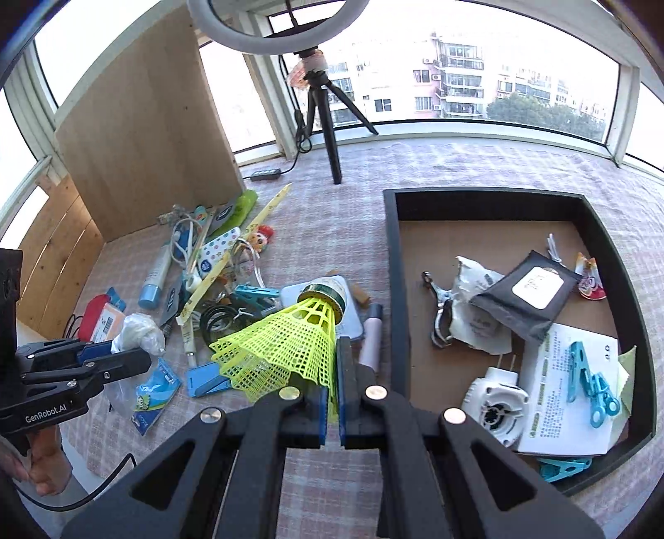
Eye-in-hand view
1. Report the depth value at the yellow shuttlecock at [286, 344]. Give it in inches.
4.1
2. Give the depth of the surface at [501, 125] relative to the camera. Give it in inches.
14.9
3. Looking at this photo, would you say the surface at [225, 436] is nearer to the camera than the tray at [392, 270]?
yes
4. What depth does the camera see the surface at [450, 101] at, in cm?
37.2
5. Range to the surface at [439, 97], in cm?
36.9
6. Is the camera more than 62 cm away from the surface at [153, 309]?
no
